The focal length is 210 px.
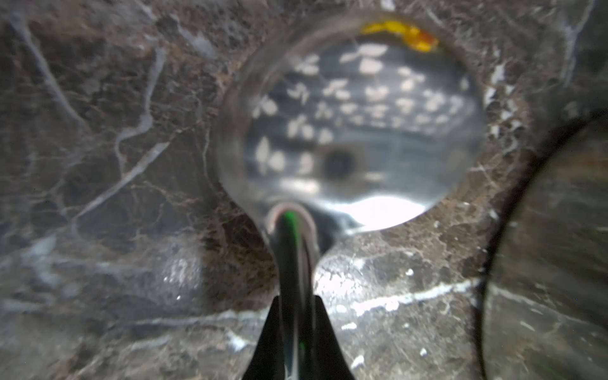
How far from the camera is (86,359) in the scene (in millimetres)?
92

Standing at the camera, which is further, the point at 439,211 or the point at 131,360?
the point at 439,211

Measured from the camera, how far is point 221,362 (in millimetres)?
105

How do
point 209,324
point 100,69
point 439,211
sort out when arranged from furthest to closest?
1. point 439,211
2. point 209,324
3. point 100,69

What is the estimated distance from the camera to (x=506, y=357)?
0.424ft

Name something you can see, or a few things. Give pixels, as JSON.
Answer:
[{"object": "spoon", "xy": [355, 132]}]

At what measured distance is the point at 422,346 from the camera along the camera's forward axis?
133 millimetres

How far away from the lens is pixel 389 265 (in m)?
0.121

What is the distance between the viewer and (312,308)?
0.081 meters

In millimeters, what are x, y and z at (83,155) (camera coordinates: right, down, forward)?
(-84, -10, 83)

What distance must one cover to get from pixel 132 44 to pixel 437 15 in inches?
5.57

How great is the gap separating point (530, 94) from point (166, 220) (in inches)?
8.30

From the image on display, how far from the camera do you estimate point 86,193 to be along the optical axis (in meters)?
0.085

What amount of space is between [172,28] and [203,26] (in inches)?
0.46

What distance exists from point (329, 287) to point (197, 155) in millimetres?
90

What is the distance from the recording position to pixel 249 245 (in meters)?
0.101

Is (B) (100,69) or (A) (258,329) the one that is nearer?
(B) (100,69)

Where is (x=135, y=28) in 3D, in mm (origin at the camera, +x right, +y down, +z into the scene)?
(-63, -56, 82)
